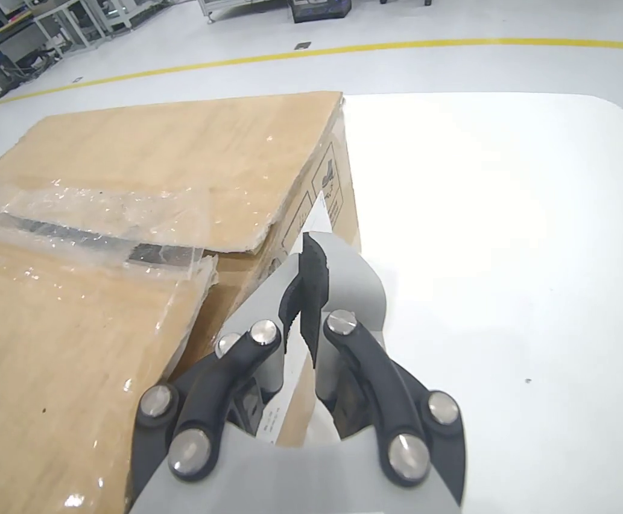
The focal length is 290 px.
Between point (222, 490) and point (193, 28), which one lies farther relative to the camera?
point (193, 28)

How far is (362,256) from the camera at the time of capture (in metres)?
0.29

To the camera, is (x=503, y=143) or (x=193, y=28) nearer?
(x=503, y=143)

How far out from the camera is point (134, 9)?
3661 mm

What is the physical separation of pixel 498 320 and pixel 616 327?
8.5 cm

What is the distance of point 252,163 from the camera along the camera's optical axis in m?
0.14

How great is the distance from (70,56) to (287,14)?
11.065ft

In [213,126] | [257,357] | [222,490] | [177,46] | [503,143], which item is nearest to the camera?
[222,490]

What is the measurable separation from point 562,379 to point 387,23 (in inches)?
102.69

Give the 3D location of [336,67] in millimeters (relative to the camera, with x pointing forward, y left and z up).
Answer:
(1816, -152, 1208)

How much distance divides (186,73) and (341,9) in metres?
1.38

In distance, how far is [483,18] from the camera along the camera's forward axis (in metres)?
1.83

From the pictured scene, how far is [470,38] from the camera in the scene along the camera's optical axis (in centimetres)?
171.4

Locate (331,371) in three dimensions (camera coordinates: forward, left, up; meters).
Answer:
(0.088, -0.005, -0.035)

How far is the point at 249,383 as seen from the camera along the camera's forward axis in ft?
0.26

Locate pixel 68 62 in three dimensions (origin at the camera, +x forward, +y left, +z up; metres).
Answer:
(3.550, 3.248, 2.595)

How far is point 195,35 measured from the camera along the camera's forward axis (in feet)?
9.32

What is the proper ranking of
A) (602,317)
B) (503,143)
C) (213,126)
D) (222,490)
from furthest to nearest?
1. (503,143)
2. (602,317)
3. (213,126)
4. (222,490)

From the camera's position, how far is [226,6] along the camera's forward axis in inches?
110.62

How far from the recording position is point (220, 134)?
16.2 centimetres

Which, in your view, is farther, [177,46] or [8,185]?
[177,46]

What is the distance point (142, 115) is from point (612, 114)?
0.50 meters

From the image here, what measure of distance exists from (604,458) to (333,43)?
2508 millimetres
